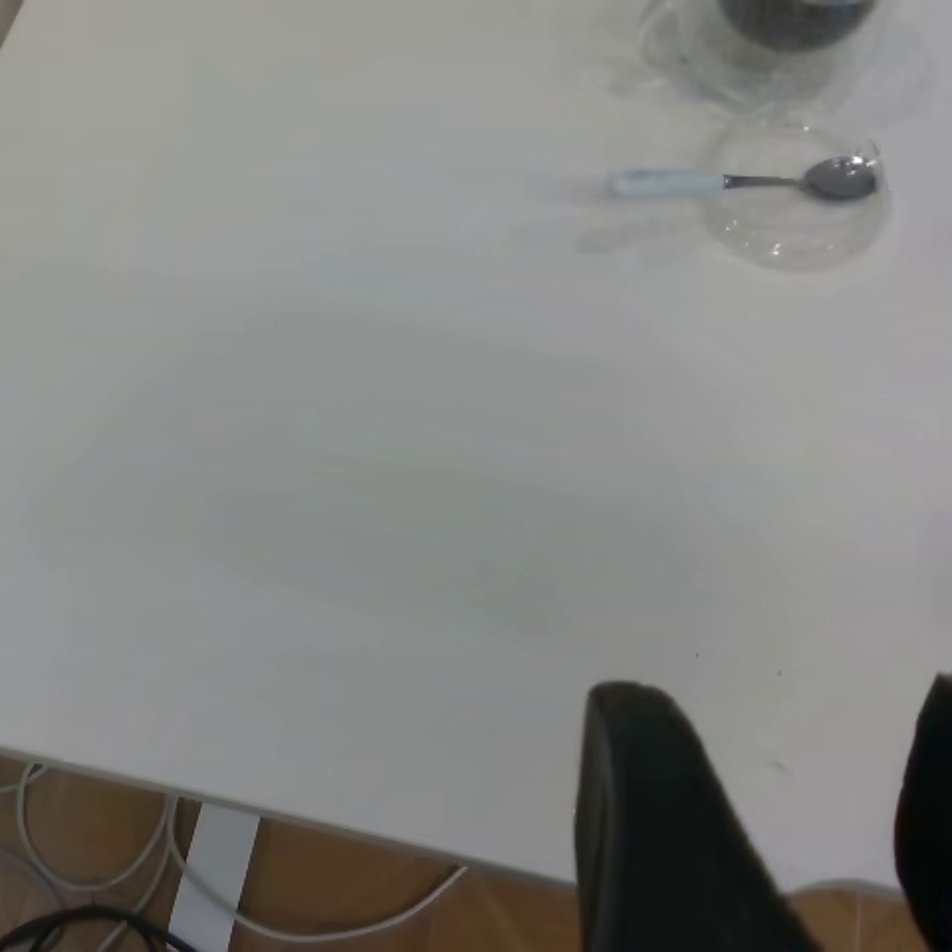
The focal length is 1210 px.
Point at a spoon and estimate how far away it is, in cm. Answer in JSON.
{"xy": [839, 179], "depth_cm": 57.7}
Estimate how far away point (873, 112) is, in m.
0.596
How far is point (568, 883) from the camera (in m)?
0.453
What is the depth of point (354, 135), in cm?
60.1
